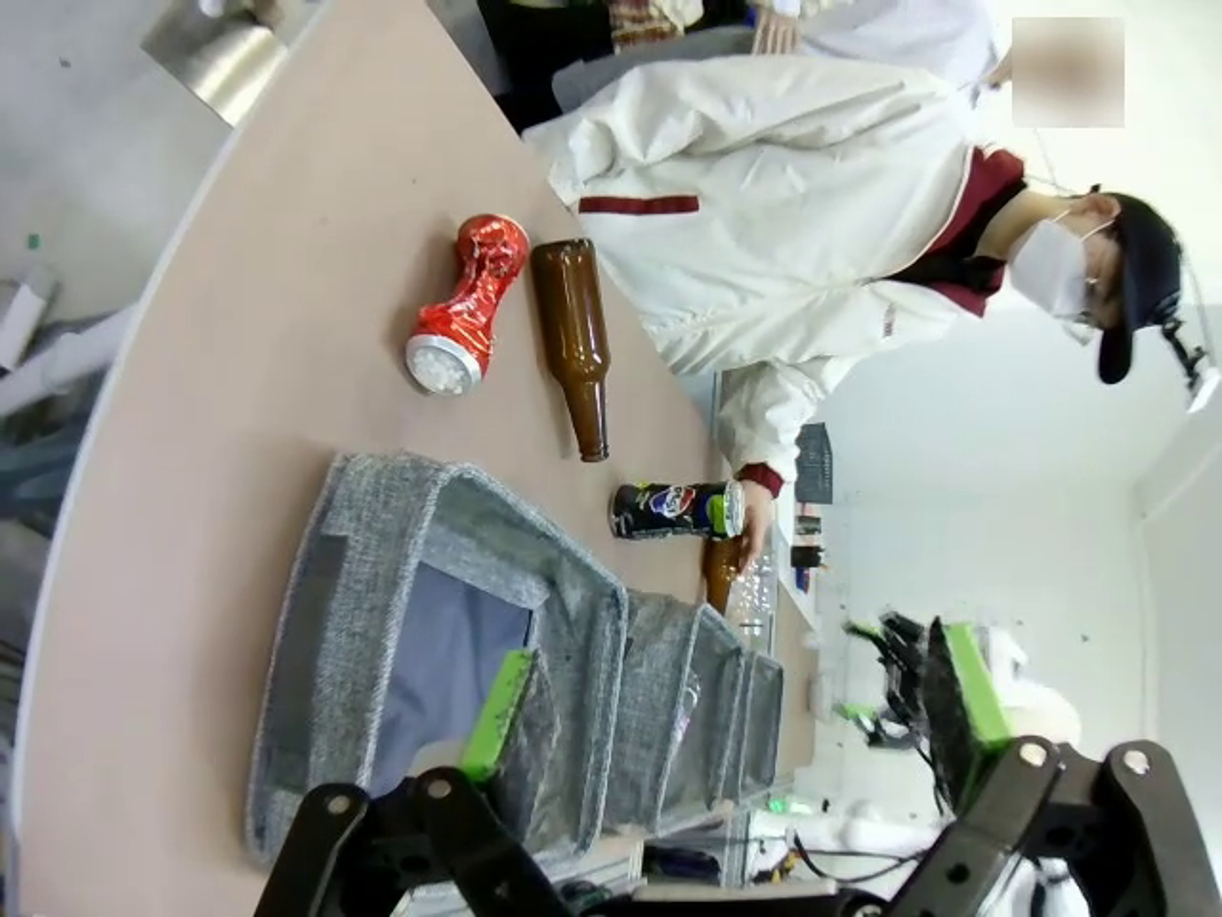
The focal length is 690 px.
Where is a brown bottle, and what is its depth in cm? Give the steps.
Pixel: (562, 266)
Edges: (560, 241), (592, 460)
Apparent span = sqrt((592 - 560)^2 + (460 - 241)^2) = 221 px
True span ≈ 19.2 cm
Depth = focal length * true span / apparent span = 690 * 19.2 / 221 = 59.9 cm
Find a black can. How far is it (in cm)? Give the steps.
Pixel: (646, 511)
Edges: (610, 511), (743, 511)
Apparent span = 743 - 610 = 133 px
True span ≈ 13.6 cm
Depth = focal length * true span / apparent span = 690 * 13.6 / 133 = 70.6 cm
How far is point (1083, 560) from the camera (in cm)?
298.5
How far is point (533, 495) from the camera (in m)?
0.571
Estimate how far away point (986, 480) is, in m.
3.376
